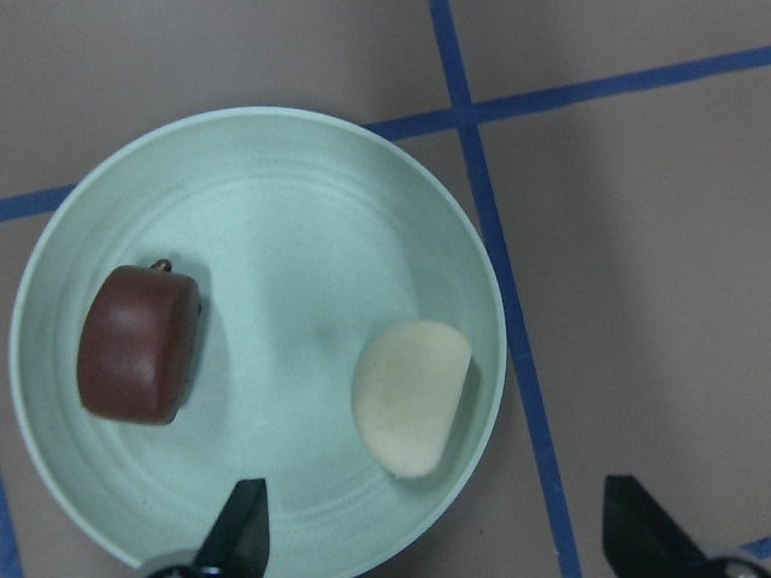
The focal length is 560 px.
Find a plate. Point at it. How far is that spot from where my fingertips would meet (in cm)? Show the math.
Where the fingertips would meet: pixel (431, 490), depth ≈ 16.0 cm
Plate: pixel (301, 229), depth ≈ 25.2 cm
Forward = object depth − fingertip depth = 25.2 − 16.0 = 9.2 cm
Right of the fingertips ≈ -5.2 cm
Down from the fingertips ≈ -8.5 cm
Distance = √(forward² + right² + down²) = √(9.2² + (-5.2)² + (-8.5)²) = 13.6 cm
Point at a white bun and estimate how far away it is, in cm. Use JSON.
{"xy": [412, 395], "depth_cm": 21.8}
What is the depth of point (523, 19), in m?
0.268
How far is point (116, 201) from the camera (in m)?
0.231
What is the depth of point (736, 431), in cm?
27.4
